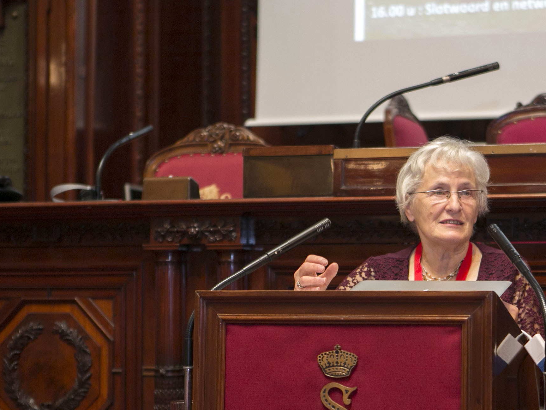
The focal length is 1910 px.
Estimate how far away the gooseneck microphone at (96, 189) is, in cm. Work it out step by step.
Edges: (52, 201), (153, 126)
Physical span across the line of sight ≈ 36.5 cm
Span in the image = √((153 - 52)² + (201 - 126)²) = 126 px
Distance = focal length × physical span / span in the image = 1910 × 36.5 / 126 = 553.3 cm
